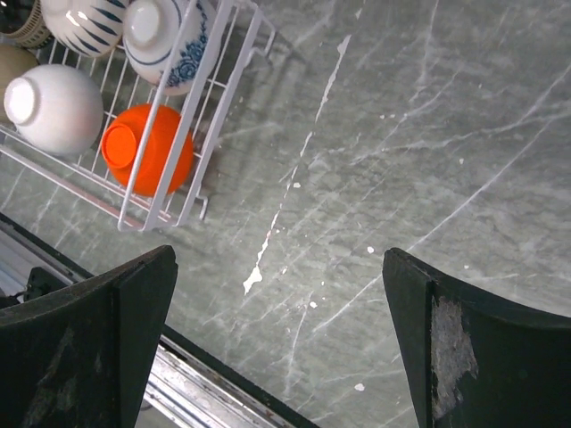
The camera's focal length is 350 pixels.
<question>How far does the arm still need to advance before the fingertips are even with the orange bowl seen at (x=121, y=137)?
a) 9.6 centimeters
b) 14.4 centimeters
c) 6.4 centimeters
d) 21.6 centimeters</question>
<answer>d) 21.6 centimeters</answer>
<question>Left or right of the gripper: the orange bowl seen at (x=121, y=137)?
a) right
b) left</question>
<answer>b) left</answer>
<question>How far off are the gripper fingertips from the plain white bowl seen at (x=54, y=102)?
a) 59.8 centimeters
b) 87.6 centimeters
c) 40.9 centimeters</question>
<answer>c) 40.9 centimeters</answer>
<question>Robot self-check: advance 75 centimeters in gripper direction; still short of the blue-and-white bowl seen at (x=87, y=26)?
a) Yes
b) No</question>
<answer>b) No</answer>
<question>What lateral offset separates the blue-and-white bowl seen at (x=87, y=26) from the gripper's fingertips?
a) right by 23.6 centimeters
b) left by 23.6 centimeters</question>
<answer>b) left by 23.6 centimeters</answer>
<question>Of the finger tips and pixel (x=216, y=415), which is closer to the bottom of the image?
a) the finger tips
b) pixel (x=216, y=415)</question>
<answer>b) pixel (x=216, y=415)</answer>
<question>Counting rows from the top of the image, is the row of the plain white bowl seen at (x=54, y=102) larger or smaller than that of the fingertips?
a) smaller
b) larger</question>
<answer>a) smaller</answer>
